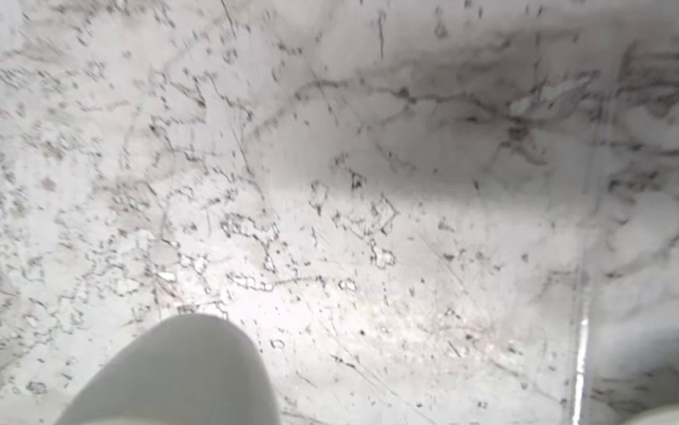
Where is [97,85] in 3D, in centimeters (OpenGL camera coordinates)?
(-9.4, 4.6, -19.3)

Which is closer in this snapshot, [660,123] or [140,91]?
[660,123]

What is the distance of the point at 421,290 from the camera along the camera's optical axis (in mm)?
186

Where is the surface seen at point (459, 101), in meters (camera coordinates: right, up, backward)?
(0.036, 0.033, -0.170)

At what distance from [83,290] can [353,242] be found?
0.118 m

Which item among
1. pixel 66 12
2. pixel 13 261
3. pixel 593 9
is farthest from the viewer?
pixel 13 261

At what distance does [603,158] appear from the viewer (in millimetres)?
167

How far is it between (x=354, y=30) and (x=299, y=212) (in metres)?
0.061

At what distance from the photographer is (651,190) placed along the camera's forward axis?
0.545 ft

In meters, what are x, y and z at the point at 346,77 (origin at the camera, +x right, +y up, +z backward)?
(0.001, 0.042, -0.175)

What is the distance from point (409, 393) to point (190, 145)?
0.374 feet

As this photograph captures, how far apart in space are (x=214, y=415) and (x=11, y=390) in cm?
20.4

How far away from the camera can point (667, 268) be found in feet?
0.558

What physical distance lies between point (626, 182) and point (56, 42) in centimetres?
20.3

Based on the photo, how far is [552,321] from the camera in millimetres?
180

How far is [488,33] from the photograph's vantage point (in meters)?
0.164

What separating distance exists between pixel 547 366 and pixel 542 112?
0.077 metres

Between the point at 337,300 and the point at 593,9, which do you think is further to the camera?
the point at 337,300

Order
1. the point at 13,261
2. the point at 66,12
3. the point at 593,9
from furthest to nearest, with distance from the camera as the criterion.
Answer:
the point at 13,261
the point at 66,12
the point at 593,9

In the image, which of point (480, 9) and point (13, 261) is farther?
point (13, 261)

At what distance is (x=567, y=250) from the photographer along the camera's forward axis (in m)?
0.174

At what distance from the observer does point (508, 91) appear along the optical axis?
167 millimetres

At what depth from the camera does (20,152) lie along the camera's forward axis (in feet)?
0.677
